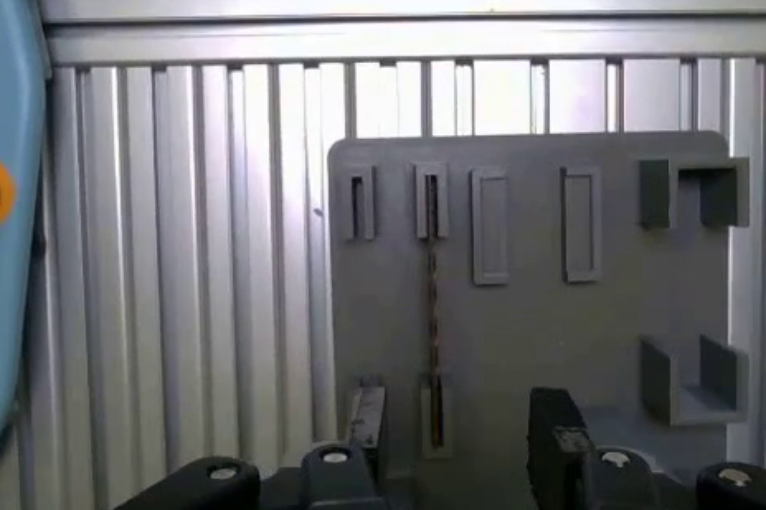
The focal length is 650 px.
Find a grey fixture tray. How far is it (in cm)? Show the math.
Location: (581, 243)
Edges: (335, 342), (724, 332)
Size in the image = sqrt((724 - 335)**2 + (342 - 332)**2) = 389 px
Real size ~ 20.5 cm
Distance from the camera = focal length * real size / size in the image = 650 * 20.5 / 389 = 34.3 cm
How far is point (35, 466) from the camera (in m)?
0.347
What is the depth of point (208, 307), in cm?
34.5
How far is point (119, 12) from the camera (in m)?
0.334
